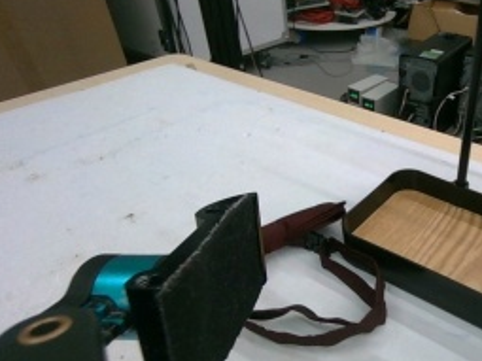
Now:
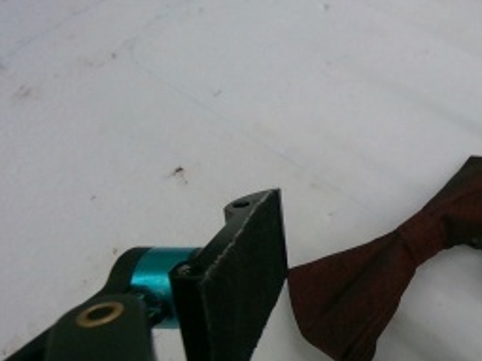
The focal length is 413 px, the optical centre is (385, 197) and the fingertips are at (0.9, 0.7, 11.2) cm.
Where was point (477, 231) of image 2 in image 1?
[301, 229]
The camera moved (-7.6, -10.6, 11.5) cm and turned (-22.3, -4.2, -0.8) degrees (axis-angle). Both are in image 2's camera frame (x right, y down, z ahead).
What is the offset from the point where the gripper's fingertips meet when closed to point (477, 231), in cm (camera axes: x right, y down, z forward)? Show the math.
Match in image 1: (301, 229)
Lens distortion: small
Without the rotation = (301, 229) rotated by (22.3, 4.2, 0.8) degrees = (330, 63)
Disparity in y = 63 − 231 = -168 px
Pixels from centre = 63 − 197 = -134 px
Depth = (focal length × move down − pixels from centre × move ahead) / disparity = (413 × (-10.6) − (-134) × 11.5) / (-168) = (-4377.8 − (-1541)) / (-168) = -2836.8 / (-168) = 16.9 cm
Right of the camera = (x − centre x) × depth / focal length = (477 − 385) × 16.9 / 413 = 3.8 cm
Down from the camera = (y − centre y) × depth / focal length = (231 − 197) × 16.9 / 413 = 1.4 cm
Offset = (right, down, depth) − fingertips = (3.8, 1.4, 16.9) − (0.9, 0.7, 11.2) = (2.9, 0.7, 5.7) cm
Between the fingers? no
